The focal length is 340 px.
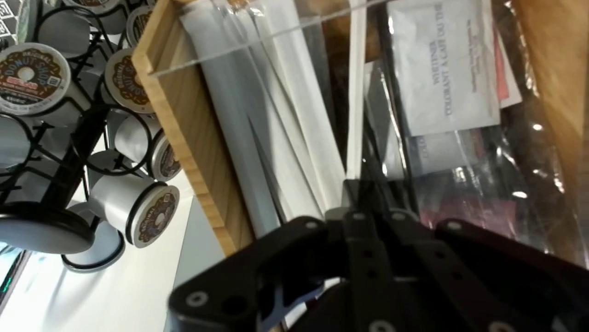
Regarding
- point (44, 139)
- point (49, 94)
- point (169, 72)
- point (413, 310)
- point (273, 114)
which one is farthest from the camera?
point (44, 139)

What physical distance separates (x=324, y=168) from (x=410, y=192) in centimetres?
4.6

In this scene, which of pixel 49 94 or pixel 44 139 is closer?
pixel 49 94

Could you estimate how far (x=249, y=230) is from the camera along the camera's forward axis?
7.68 inches

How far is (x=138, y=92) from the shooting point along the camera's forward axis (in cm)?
25.5

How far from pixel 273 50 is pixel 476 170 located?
0.376 ft

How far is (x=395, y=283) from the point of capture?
87mm

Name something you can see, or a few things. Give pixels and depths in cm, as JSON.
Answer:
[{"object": "slim white straw", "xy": [356, 92], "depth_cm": 16.3}]

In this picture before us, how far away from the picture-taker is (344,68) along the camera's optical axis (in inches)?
7.19

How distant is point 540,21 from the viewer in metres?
0.136

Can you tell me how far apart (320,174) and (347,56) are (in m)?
0.065

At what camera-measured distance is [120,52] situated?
251 millimetres

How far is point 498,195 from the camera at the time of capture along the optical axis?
0.540 ft

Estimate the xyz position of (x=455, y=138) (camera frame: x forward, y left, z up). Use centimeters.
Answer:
(16.4, -7.7, 1.4)

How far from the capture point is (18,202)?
224 mm

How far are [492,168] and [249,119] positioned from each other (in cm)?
12.4

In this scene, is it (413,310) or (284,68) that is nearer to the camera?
(413,310)

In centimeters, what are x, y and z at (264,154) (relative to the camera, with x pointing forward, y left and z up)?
(18.3, 1.7, 0.7)
